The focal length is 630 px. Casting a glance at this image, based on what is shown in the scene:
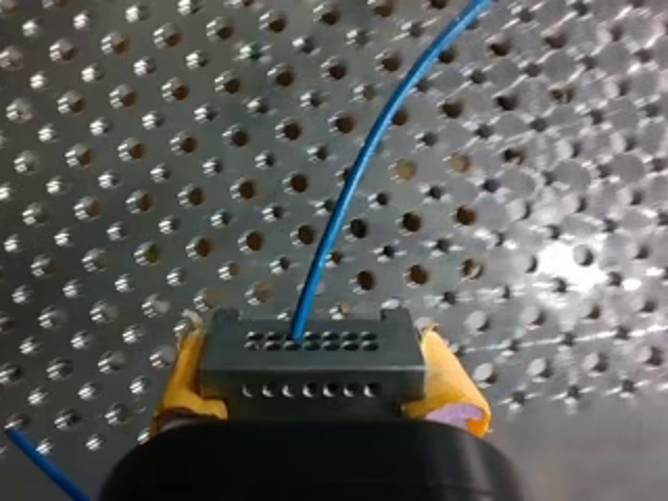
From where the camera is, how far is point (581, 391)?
0.24m

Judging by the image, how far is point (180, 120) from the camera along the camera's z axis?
23.5 cm

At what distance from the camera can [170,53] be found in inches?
9.26

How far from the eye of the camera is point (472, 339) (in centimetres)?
23.6

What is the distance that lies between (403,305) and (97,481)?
0.14 meters

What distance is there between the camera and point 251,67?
0.23m

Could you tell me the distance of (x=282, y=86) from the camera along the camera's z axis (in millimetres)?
235

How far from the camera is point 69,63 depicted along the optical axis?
0.771 feet

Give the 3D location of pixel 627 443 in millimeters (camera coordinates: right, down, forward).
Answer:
(108, 71, 236)

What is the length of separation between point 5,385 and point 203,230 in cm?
9.7

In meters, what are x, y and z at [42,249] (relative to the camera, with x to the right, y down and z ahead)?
(-0.111, 0.000, 0.235)

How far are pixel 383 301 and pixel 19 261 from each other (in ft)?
0.46

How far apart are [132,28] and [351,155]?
0.10 meters

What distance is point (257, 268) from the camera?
23.6 cm
